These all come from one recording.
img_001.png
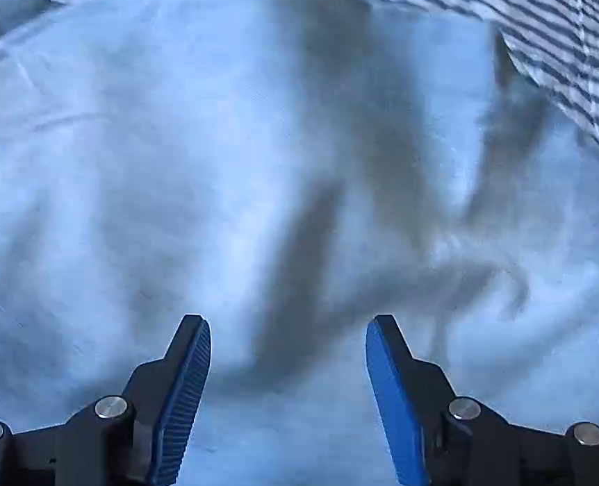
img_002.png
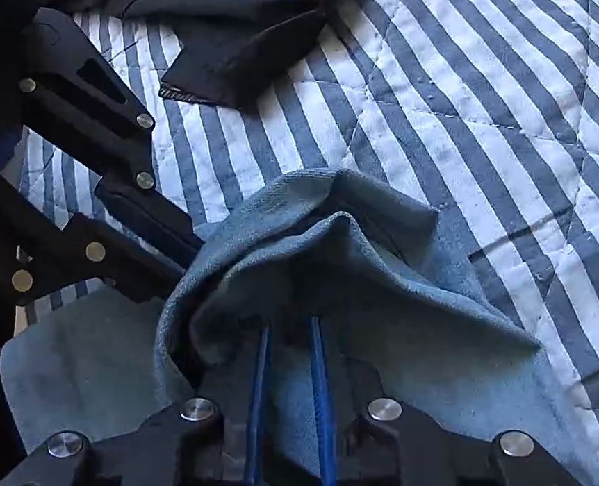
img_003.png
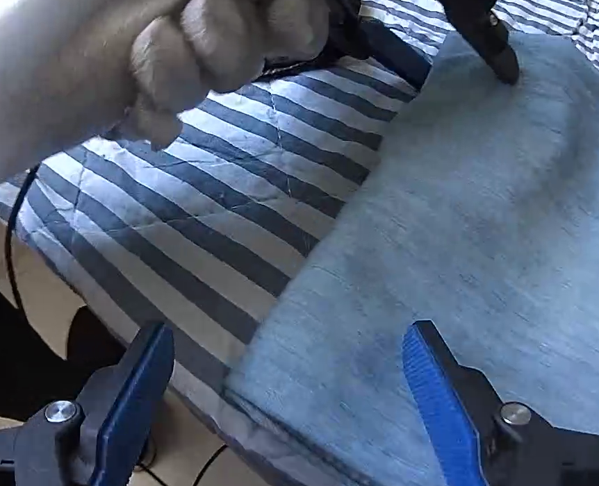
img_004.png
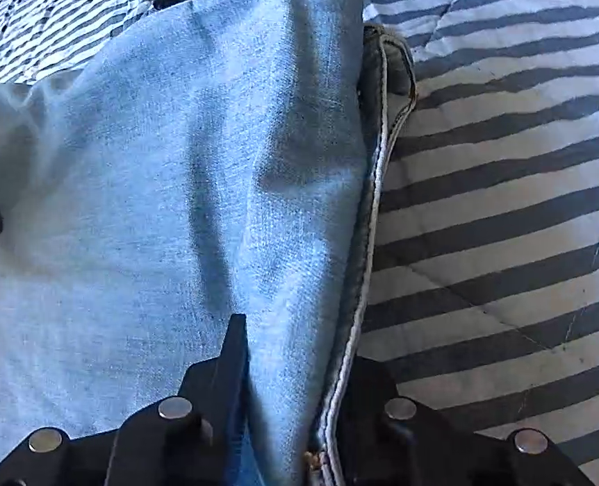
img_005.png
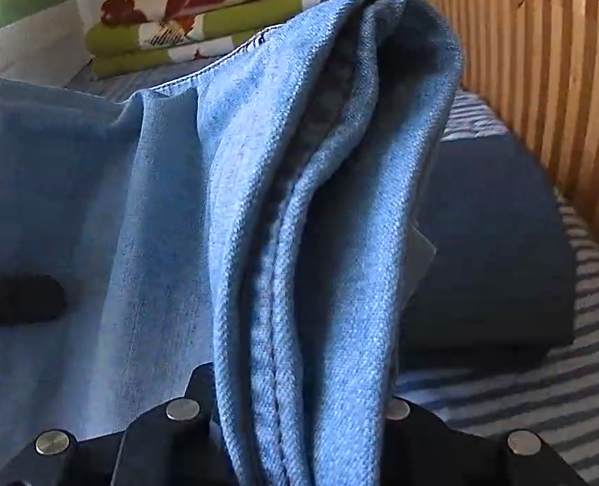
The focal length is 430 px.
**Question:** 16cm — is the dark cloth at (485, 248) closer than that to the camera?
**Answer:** No.

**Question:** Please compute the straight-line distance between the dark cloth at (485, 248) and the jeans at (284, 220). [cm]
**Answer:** 34.9cm.

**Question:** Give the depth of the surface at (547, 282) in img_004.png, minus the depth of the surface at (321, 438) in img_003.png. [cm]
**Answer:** 2.5cm.

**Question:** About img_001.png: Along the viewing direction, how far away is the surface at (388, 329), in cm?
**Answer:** 11.0cm.

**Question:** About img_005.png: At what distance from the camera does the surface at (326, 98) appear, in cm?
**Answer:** 7.8cm.

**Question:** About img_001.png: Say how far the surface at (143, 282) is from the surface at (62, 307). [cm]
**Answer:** 3.7cm.

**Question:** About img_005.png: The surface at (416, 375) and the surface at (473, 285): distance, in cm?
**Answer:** 9.9cm.

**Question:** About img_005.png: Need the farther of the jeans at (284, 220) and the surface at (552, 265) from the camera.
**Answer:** The surface at (552, 265).

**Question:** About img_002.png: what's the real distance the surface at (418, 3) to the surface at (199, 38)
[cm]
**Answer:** 13.3cm.

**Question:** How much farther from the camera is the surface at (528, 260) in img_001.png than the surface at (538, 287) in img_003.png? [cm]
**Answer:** 3.2cm.

